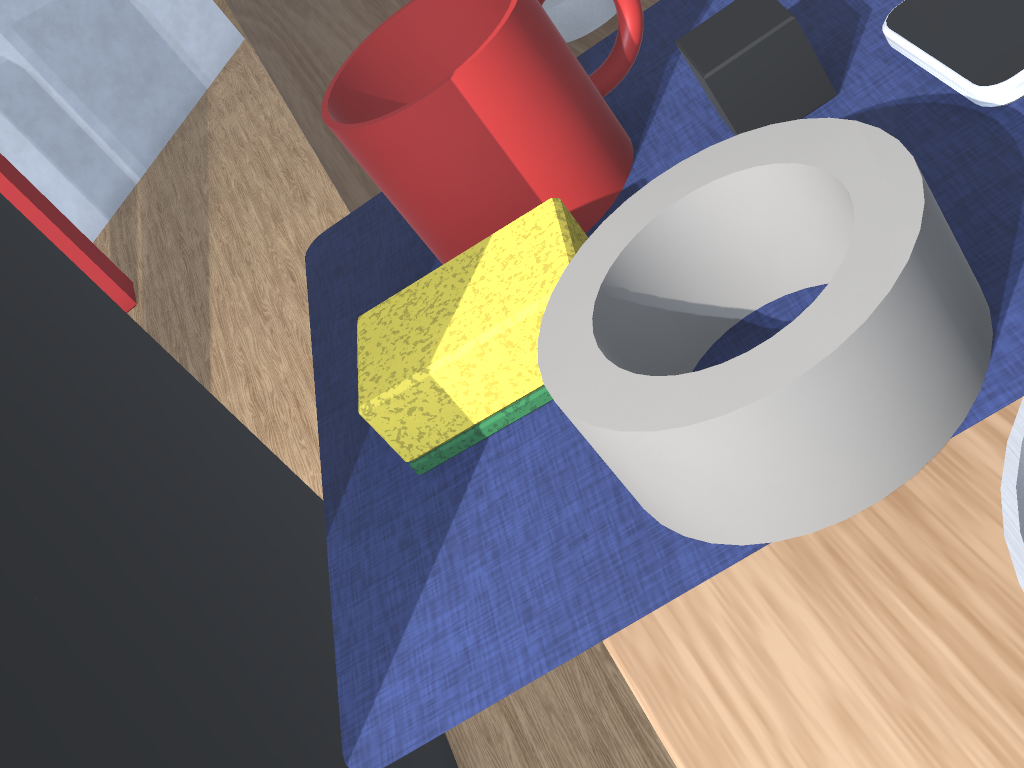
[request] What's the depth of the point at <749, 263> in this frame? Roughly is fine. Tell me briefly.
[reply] I'd estimate 399 millimetres.
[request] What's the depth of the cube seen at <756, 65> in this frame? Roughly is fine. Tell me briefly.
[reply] I'd estimate 449 millimetres.
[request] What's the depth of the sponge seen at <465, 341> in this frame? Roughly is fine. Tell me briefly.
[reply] I'd estimate 422 millimetres.
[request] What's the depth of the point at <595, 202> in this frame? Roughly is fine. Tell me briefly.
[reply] I'd estimate 492 millimetres.
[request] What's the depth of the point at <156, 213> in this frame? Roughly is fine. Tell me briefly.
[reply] I'd estimate 3159 millimetres.
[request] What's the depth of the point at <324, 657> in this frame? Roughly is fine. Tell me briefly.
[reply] I'd estimate 1316 millimetres.
